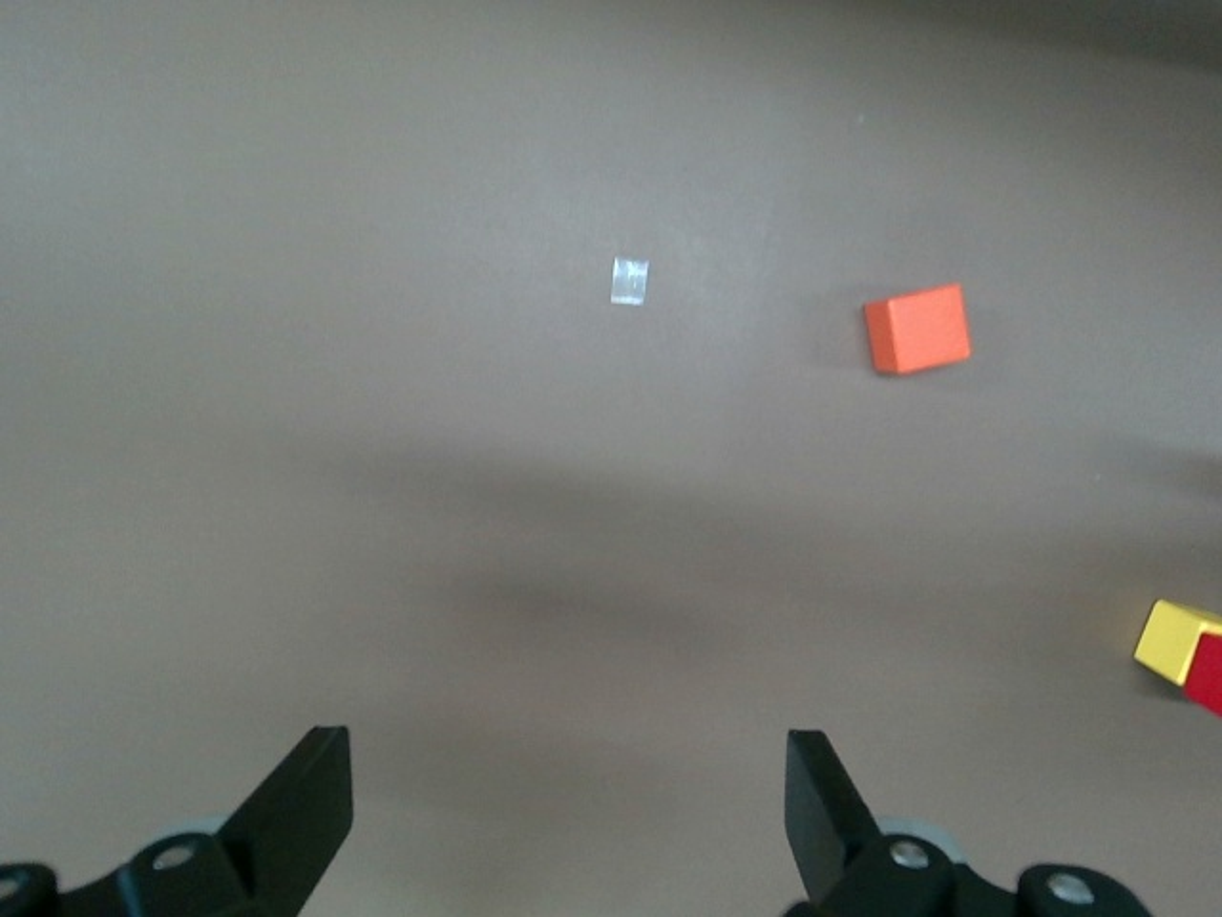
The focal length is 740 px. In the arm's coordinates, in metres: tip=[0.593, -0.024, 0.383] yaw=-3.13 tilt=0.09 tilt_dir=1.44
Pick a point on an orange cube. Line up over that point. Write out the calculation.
Orange cube: pixel (919, 329)
Spot straight below the gripper: (610, 455)
Offset right in the picture ≈ 0.206 m
Offset up in the picture ≈ 0.090 m
Picture right, in the arm's axes = (cos(yaw), sin(yaw)) = (cos(-3.13), sin(-3.13)) = (-1.000, -0.012)
Picture up, in the arm's axes = (-sin(yaw), cos(yaw)) = (0.012, -1.000)
Move = offset right × picture right + offset up × picture up = 0.206 × (-1.000, -0.012) + 0.090 × (0.012, -1.000) = (-0.205, -0.092) m
Target = tip + move = (0.593, -0.024) + (-0.205, -0.092) = (0.388, -0.116) m
Distance to move = √((-0.205)² + (-0.092)²) = 0.225 m
Lined up before moving (within 0.02 m)? 0.225 ≥ 0.02, so no
